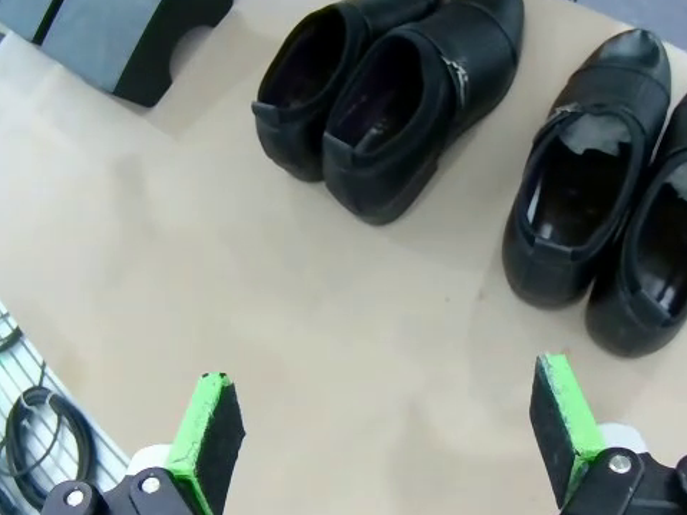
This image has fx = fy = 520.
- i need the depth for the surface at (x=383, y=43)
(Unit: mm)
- About 363 mm
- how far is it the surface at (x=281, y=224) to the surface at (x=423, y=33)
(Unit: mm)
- About 200 mm
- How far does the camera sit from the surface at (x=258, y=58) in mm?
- About 519 mm
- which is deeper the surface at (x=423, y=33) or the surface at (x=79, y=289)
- The surface at (x=79, y=289)
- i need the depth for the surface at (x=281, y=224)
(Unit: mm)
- About 452 mm
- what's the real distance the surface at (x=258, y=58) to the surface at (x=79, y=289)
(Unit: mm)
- About 307 mm
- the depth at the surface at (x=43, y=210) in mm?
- About 554 mm
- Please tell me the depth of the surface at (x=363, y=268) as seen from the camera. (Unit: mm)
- About 419 mm
